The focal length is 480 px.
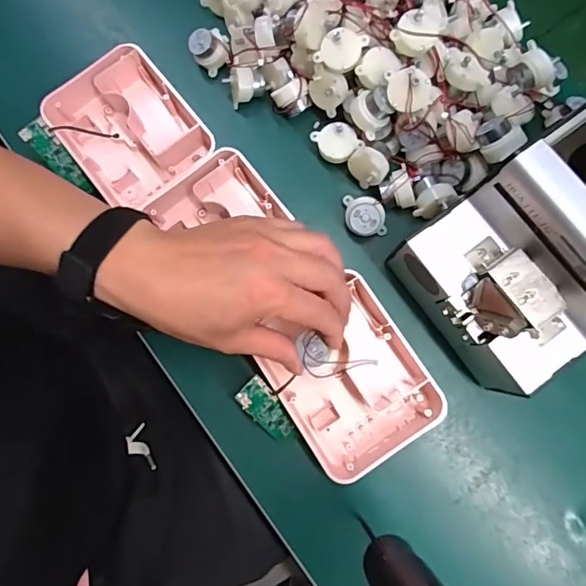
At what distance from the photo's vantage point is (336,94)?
15.12 inches

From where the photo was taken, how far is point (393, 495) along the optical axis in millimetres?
392

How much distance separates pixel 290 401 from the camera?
1.188 ft

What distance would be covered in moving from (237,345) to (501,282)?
0.557 ft

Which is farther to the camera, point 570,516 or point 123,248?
point 570,516

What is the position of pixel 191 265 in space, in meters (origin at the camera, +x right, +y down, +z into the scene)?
(-0.060, -0.018, 0.283)

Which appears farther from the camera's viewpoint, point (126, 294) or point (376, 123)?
point (376, 123)

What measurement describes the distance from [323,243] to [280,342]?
73 millimetres

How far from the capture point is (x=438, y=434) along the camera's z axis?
0.394m

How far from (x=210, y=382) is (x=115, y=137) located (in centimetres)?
22.6

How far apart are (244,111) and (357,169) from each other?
0.395 feet

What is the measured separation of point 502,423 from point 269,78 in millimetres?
342

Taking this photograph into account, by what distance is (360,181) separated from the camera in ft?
1.313

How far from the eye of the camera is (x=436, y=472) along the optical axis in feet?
1.281

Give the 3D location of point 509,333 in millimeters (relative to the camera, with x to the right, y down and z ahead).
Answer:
(136, 23, 312)

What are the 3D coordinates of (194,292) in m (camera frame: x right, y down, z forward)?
(-0.058, -0.002, 0.283)

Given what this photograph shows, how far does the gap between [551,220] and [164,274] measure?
224 mm

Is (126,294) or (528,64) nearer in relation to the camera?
(126,294)

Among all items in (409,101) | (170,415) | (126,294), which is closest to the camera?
(126,294)

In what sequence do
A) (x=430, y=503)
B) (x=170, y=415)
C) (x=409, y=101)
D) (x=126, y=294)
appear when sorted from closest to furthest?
(x=126, y=294), (x=409, y=101), (x=430, y=503), (x=170, y=415)

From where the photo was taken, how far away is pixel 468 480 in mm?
388

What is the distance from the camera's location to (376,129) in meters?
0.379

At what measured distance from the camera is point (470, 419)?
1.300ft
